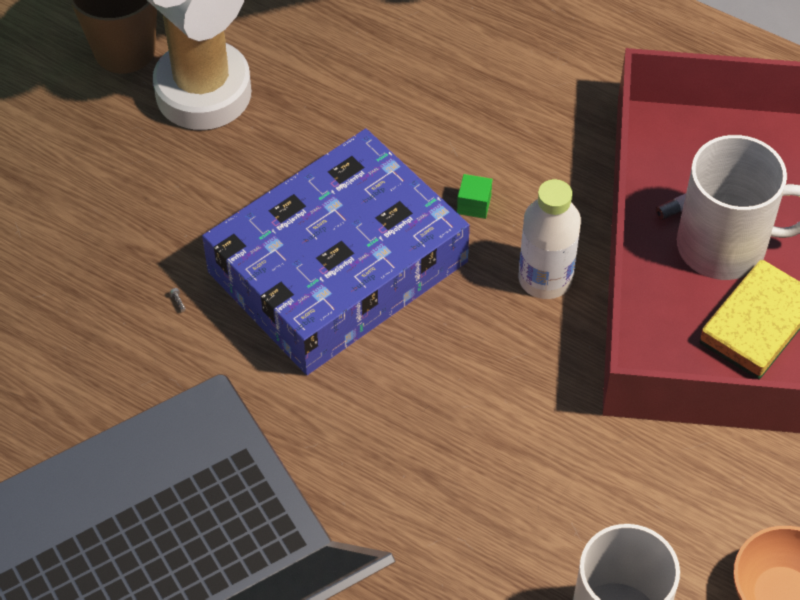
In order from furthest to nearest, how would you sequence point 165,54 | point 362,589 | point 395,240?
point 165,54 → point 395,240 → point 362,589

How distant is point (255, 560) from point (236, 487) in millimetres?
73

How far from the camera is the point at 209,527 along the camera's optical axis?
5.172 feet

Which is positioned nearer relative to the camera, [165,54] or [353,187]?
[353,187]

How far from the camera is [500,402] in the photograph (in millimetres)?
1661

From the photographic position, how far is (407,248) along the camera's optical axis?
66.17 inches

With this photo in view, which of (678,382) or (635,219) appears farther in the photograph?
(635,219)

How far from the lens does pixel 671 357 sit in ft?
5.525

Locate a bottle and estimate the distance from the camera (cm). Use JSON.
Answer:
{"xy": [549, 242], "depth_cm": 164.7}

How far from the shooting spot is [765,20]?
10.152 ft

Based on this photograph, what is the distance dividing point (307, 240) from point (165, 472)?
25.4cm

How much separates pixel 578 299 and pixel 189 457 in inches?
15.72

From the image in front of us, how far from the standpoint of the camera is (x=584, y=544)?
5.188ft

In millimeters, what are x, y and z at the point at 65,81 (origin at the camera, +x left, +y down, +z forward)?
(346, -226, 1875)

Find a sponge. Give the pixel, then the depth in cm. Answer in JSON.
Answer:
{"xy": [756, 320], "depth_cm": 167.7}

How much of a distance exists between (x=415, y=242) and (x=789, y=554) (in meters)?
0.439

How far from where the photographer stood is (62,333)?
1703 millimetres

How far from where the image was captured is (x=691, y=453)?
1.631 meters

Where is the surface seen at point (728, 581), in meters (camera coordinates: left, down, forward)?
(-0.283, 0.243, 1.562)
